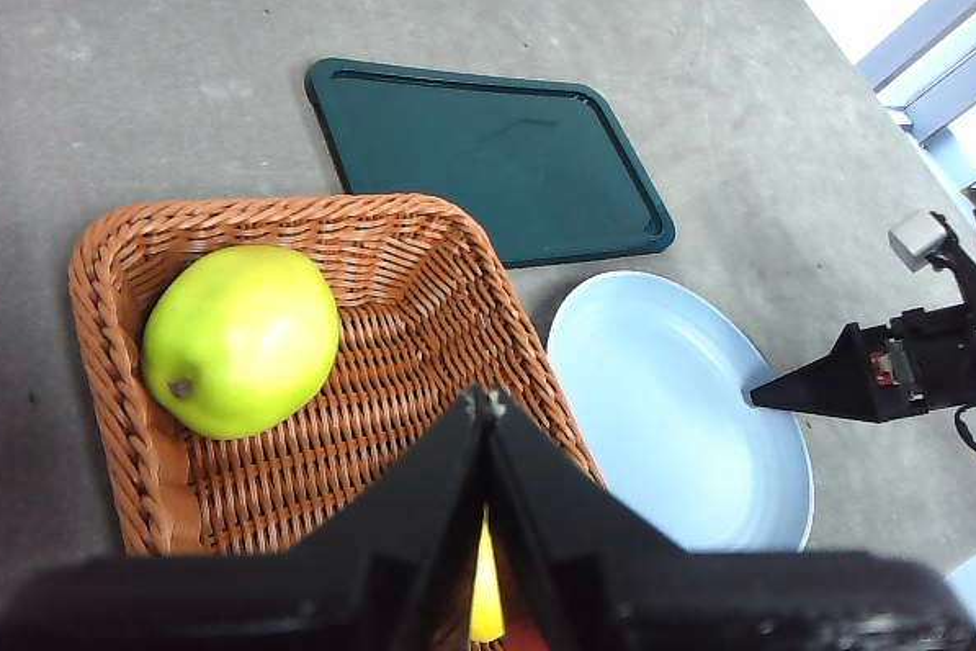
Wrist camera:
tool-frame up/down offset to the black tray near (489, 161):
Down 4.7 centimeters.
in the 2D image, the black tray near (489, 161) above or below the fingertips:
Above.
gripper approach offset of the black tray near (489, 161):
40.2 centimeters.
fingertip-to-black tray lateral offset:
Right 0.3 centimeters.
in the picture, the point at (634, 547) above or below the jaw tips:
Below.
